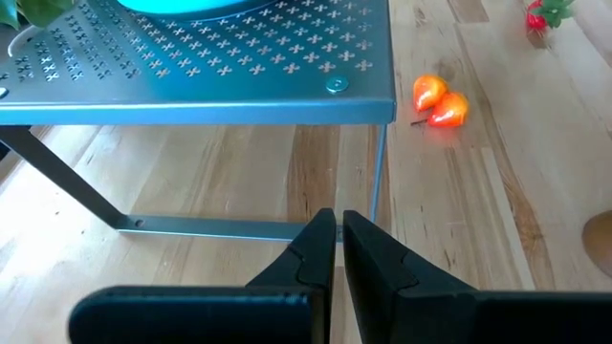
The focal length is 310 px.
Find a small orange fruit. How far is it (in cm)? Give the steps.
Pixel: (430, 89)
Edge pixels: (416, 81), (437, 102)
Size in pixels = √((437 - 416)² + (102 - 81)²) = 30 px
True size ≈ 2.9 cm
Depth = focal length · true size / size in pixels = 310 · 2.9 / 30 = 30.0 cm
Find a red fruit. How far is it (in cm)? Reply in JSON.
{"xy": [536, 22], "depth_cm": 35.6}
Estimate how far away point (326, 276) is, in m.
0.063
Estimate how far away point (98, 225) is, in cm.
26.8
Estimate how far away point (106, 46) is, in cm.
17.1
